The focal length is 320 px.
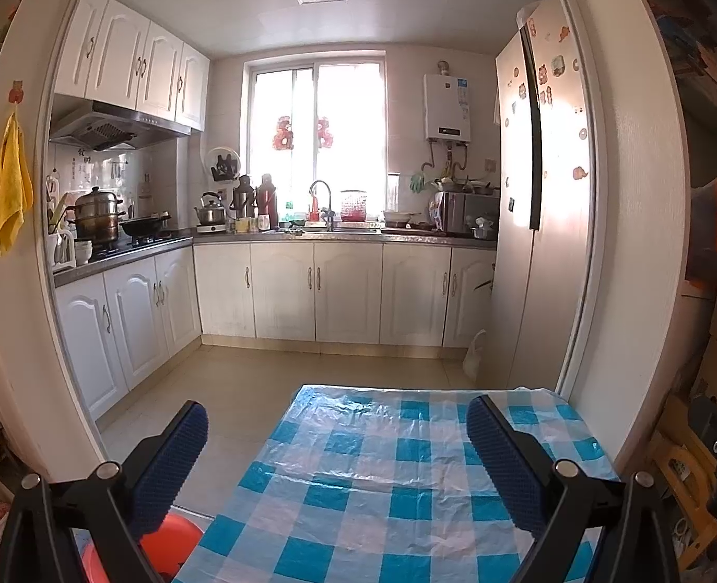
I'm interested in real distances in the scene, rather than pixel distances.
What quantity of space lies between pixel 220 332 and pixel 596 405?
2.159 metres

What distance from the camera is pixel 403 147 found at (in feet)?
7.126

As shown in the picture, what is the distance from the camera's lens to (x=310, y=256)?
1.909 meters

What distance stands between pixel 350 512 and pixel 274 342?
182.5 cm

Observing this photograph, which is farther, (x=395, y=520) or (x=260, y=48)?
(x=260, y=48)

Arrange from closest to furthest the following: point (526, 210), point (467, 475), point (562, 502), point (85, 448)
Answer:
point (562, 502)
point (467, 475)
point (85, 448)
point (526, 210)

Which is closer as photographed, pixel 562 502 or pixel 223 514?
pixel 562 502

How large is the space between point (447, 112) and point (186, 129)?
6.184 feet

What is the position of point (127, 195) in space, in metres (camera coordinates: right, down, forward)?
(-1.699, -0.751, 1.853)

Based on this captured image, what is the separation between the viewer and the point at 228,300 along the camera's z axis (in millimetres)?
2010

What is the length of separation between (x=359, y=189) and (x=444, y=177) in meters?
0.653

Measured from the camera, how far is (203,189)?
7.297ft

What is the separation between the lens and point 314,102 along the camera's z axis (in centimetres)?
219.5

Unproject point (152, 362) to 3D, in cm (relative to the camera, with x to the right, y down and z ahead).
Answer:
(-116.2, 38.9, 151.1)

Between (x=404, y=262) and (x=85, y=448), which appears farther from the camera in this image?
(x=404, y=262)

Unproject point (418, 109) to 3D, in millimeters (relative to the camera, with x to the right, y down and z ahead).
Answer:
(460, -1357, 2087)

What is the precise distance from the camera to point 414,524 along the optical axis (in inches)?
12.28

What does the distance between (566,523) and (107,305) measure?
164.6cm

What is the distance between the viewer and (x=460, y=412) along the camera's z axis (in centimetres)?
55.2

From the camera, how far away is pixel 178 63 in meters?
1.559

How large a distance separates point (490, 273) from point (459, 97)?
4.345ft

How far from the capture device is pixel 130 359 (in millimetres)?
1319

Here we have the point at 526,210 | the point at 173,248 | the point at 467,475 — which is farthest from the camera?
the point at 173,248
